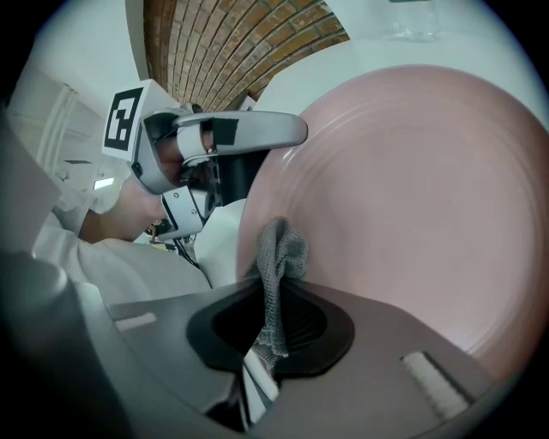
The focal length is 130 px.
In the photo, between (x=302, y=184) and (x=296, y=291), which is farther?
(x=302, y=184)

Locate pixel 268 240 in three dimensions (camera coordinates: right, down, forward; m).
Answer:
(-0.006, 0.017, 0.103)

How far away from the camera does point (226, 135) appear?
79 millimetres

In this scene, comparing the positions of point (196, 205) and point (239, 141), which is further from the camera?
point (196, 205)

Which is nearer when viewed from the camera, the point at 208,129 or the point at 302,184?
the point at 208,129

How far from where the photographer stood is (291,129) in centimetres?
8.6

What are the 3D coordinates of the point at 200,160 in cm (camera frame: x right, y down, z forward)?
(-6.0, -4.6, 9.0)

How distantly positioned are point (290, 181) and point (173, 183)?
0.100 m

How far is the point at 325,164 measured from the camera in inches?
4.17

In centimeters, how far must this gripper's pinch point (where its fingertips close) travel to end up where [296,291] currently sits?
3.6

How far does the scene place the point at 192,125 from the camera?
72 millimetres

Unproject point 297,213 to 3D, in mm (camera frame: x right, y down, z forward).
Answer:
(20, -5, 120)

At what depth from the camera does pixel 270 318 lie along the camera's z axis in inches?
3.49

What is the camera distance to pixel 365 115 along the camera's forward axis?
78 mm

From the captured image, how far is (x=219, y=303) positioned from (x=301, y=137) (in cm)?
12.8

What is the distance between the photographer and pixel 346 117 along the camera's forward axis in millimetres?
86

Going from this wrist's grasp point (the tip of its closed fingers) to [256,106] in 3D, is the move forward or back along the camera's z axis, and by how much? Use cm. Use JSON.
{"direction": "forward", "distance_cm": 17.4}

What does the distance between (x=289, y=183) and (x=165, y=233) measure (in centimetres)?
13.4

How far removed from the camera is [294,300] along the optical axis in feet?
0.251

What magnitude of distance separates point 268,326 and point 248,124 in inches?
6.09

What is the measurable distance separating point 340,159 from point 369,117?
0.045 metres

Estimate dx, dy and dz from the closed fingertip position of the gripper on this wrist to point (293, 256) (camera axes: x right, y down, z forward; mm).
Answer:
(22, -21, 1)

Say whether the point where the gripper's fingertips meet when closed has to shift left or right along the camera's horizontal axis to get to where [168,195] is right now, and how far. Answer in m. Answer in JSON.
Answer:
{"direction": "left", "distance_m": 0.084}

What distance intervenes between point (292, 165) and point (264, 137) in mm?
38

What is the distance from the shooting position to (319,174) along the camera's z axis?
11.0 cm
